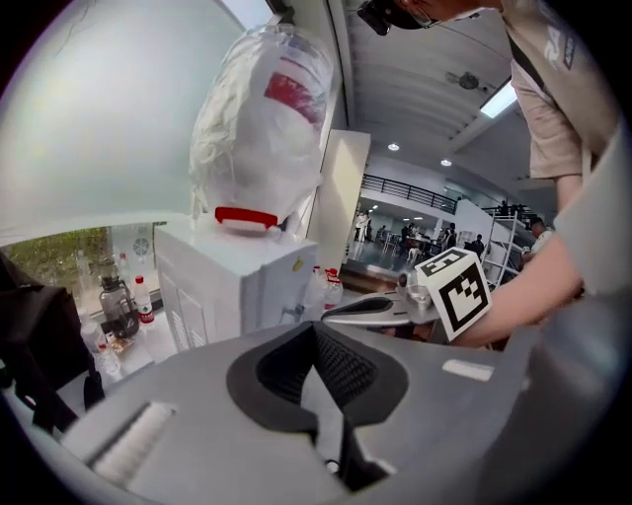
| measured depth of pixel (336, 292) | 1.236 m. |
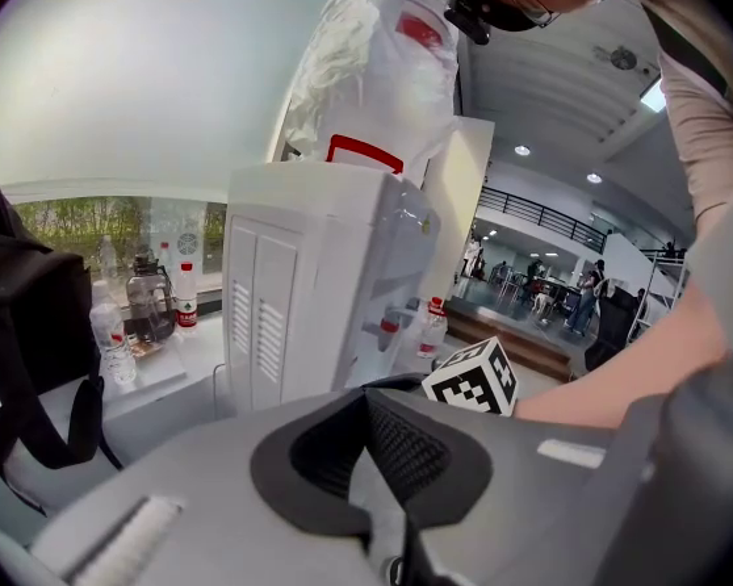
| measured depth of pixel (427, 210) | 0.252 m. |
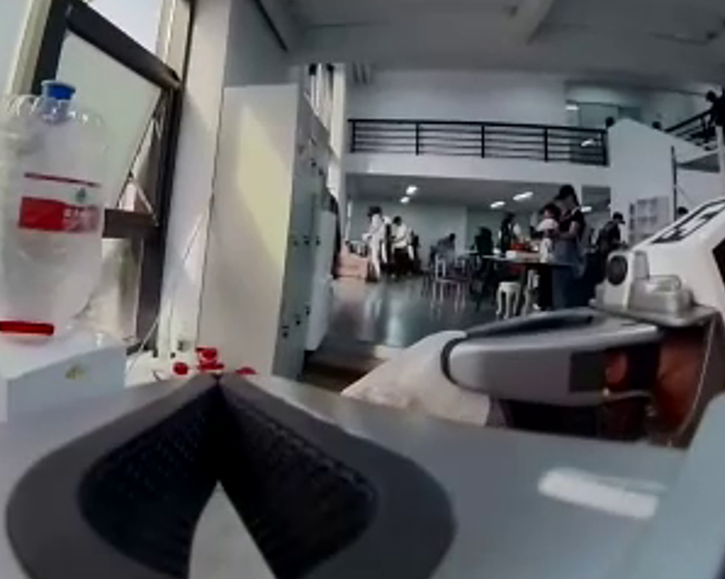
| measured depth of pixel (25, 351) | 0.475 m. |
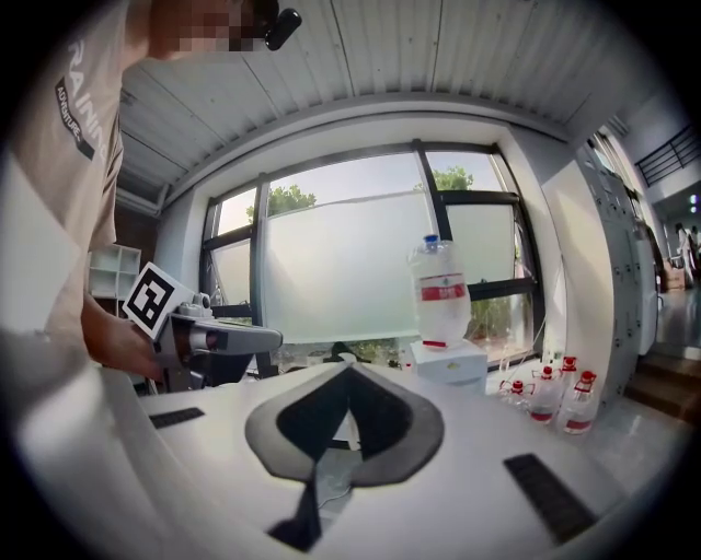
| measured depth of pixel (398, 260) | 1.313 m. |
